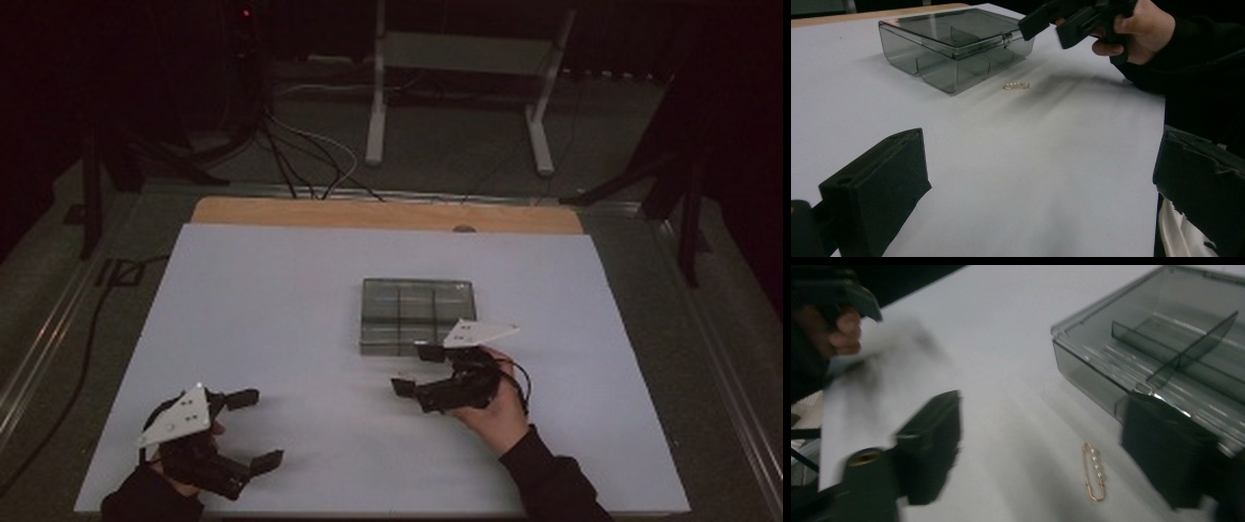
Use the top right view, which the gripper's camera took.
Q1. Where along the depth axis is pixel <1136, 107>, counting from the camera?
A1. 32.3 centimetres

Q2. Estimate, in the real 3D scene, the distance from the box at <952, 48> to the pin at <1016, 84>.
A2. 10.1 centimetres

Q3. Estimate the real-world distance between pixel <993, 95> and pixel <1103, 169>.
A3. 14.8 centimetres

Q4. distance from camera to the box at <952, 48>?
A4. 23.7 centimetres

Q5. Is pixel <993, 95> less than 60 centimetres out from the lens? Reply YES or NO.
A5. YES

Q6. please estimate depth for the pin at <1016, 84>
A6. 31.1 centimetres

